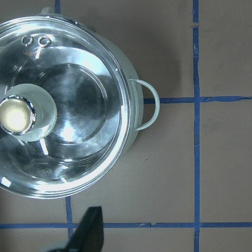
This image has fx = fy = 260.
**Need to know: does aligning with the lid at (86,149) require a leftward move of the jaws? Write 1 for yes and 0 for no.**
1

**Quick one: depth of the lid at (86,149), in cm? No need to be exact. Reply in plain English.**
Maybe 40 cm.

